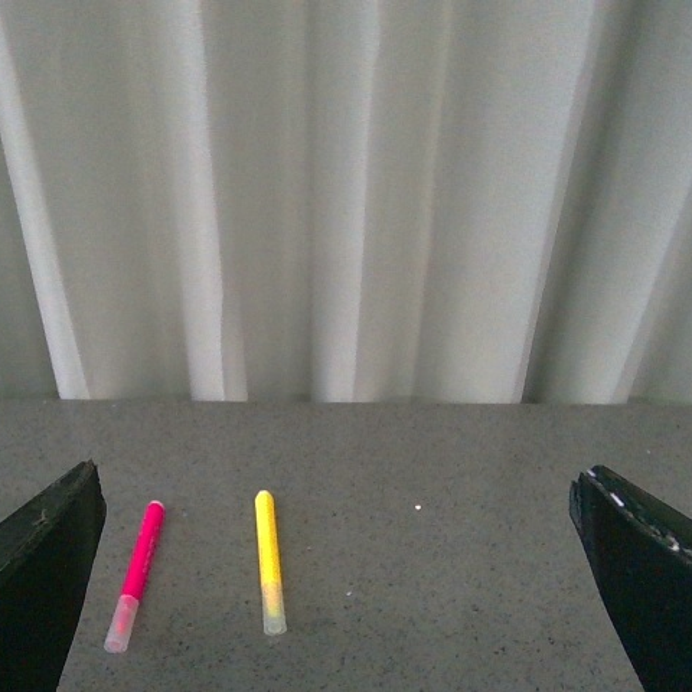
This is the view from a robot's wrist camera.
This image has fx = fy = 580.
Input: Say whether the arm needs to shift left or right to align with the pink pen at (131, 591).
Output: left
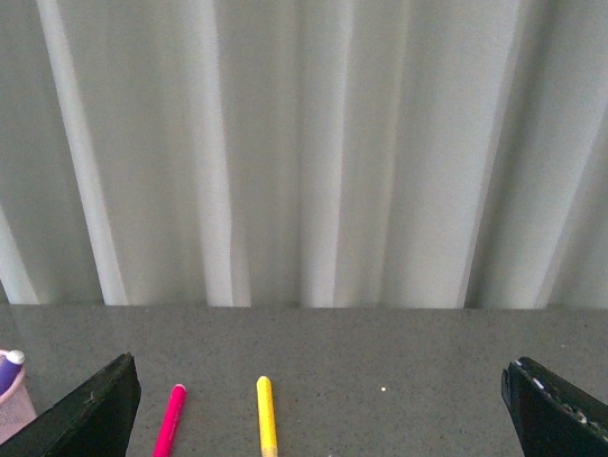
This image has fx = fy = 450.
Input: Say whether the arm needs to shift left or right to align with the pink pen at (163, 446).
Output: left
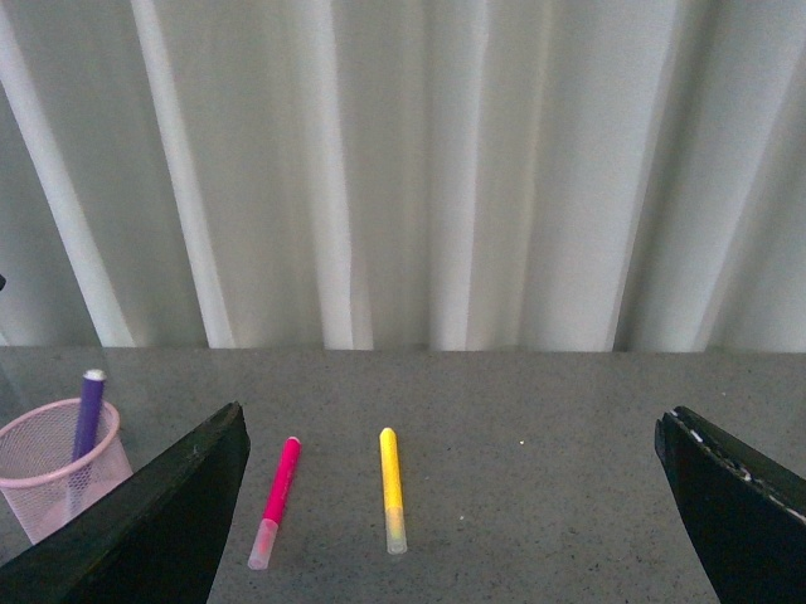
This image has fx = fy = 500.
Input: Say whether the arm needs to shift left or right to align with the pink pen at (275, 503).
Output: left
